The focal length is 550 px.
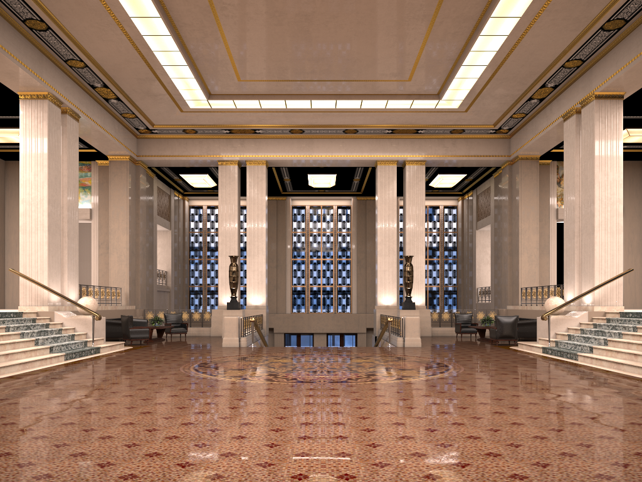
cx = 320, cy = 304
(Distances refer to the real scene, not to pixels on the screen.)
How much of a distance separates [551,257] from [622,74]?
8.46 meters

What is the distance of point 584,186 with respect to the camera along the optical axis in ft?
46.4

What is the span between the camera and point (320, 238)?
27.4 m

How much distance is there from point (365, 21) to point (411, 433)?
1051cm

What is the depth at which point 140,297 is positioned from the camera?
20.1m

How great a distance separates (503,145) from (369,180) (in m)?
5.64

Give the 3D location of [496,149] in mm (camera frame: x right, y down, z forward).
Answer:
(6313, -5571, 19901)

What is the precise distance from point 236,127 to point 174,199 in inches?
293

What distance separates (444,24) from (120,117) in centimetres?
1083

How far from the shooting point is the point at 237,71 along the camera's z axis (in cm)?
1498

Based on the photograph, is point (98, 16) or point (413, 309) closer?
point (98, 16)

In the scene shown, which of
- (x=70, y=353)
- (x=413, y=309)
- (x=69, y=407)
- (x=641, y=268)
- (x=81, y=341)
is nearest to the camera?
(x=69, y=407)

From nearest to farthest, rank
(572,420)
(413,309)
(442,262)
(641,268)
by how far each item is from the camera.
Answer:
(572,420) < (413,309) < (641,268) < (442,262)

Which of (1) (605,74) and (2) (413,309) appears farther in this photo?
(2) (413,309)

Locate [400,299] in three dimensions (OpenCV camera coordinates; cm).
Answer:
(397, -24, 2743)

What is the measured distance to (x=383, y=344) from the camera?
1775 centimetres

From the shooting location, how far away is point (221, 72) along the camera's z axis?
1501 cm

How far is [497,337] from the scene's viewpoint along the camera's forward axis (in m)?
15.2

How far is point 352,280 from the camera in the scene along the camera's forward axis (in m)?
26.9

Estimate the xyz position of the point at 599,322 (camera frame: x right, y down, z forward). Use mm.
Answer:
(6599, 436, 13079)

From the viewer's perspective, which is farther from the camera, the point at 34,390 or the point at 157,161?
the point at 157,161

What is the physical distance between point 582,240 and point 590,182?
146 cm

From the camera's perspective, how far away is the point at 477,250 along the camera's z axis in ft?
81.5
